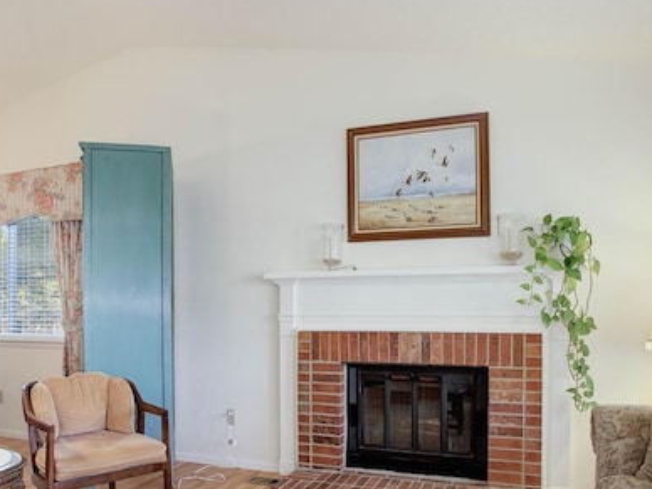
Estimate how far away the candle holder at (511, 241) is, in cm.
299.4
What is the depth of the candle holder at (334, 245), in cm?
330.7
